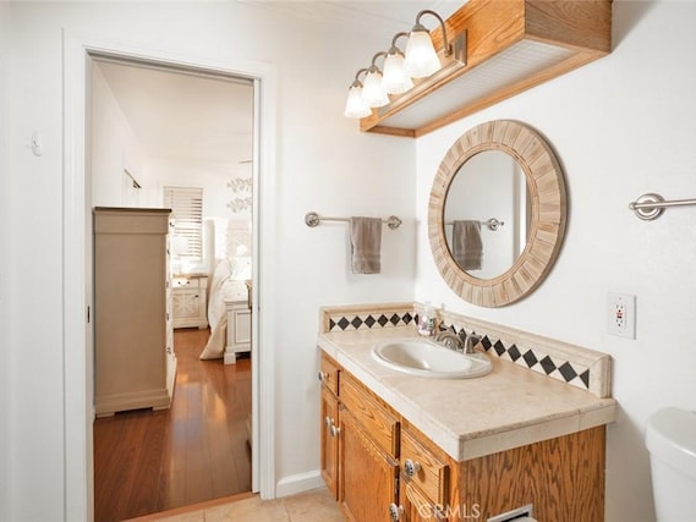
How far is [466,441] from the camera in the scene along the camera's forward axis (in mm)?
961

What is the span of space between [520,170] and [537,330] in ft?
2.00

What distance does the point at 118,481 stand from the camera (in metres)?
2.14

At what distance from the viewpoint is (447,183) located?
1878mm

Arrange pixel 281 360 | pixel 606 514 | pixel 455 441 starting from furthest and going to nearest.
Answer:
pixel 281 360, pixel 606 514, pixel 455 441

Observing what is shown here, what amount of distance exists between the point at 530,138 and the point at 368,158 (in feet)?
2.96

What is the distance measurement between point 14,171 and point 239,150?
373 cm

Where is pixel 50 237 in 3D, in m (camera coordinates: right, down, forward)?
(-1.22, -0.10, 1.61)

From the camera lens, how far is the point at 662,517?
0.90m

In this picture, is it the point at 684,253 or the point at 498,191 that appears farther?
the point at 498,191

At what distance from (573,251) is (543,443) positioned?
0.63 m

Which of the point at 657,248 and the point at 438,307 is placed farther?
the point at 438,307

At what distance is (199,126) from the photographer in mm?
4111

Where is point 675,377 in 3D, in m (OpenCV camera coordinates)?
(0.88, 0.31, 1.03)

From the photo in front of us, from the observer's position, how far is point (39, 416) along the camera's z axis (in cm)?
161

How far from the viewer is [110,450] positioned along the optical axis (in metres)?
2.46

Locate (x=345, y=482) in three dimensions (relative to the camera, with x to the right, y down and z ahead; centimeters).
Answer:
(-1, 97, 170)

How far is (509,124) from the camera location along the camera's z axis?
1.50 m

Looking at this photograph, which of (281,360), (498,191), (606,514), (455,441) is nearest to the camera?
(455,441)

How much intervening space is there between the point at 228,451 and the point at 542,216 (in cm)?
226

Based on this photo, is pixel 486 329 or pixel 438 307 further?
pixel 438 307

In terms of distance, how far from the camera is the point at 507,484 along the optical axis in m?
1.04

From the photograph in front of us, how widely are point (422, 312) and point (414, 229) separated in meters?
0.48
